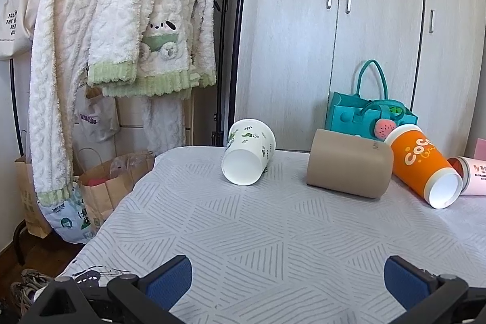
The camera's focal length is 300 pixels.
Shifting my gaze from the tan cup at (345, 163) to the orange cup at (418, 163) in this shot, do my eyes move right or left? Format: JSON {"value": "right"}
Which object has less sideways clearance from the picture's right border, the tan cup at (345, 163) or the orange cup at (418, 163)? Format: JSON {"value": "the orange cup"}
